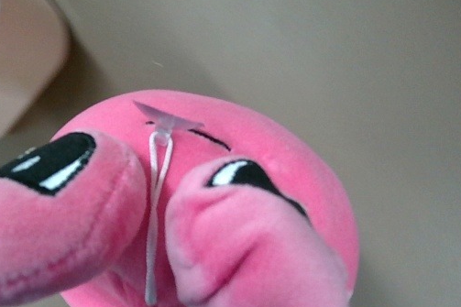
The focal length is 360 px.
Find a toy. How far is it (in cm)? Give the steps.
Pixel: (225, 239)
Endpoints: (1, 168), (347, 304)
Apparent size = √((347 - 1)² + (304 - 168)²) = 372 px
Actual size ≈ 9.1 cm
Depth = focal length · actual size / apparent size = 360 · 9.1 / 372 = 8.8 cm
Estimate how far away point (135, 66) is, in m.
0.388
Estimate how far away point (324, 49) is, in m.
0.333
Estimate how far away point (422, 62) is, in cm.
31.3
